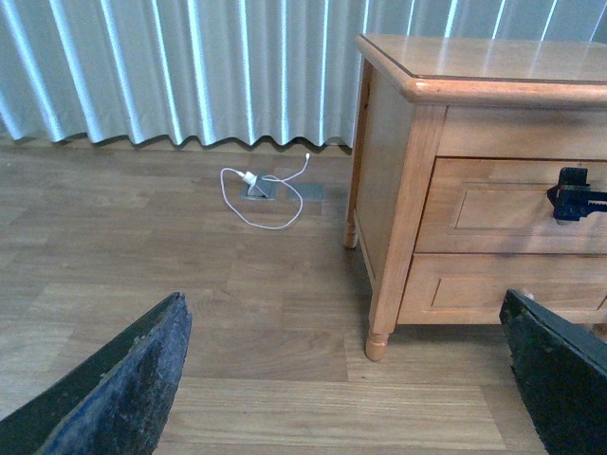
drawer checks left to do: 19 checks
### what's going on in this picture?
two dark gripper fingers poke in at the bottom of a view of a wood-look floor, with a wooden cabinet with drawers on the right, a white cable over a floor plate and pale curtains along the back.

### Between the spot at (468, 169) and the spot at (166, 349), what's closest to the camera?
The spot at (166, 349) sits closer.

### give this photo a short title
room corner with gripper in view

### is the camera less than 20 centimeters away from the nightstand at pixel (408, 189)
Reply YES or NO.
NO

### Need depth of the spot at (49, 174) from the camera. [cm]
It's roughly 130.1 centimeters from the lens.

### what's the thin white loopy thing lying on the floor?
a white cable

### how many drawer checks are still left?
there are 19 drawer checks left.

